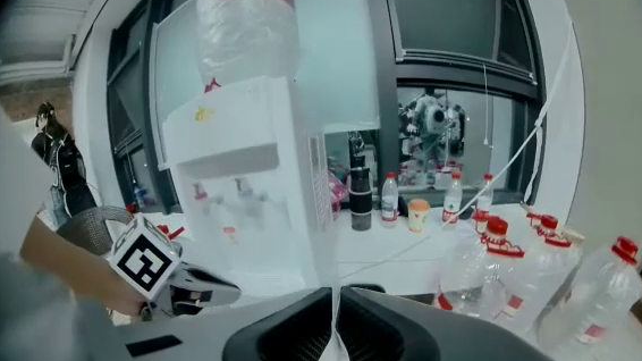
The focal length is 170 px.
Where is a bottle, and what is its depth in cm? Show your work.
Pixel: (390, 192)
Opposite edges: (389, 173), (389, 227)
Size in pixels = 227 - 173 = 54 px
Real size ≈ 21.6 cm
Depth = focal length · real size / size in pixels = 170 · 21.6 / 54 = 68.0 cm
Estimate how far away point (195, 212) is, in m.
0.31
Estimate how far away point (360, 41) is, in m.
0.64
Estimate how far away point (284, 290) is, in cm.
32.8
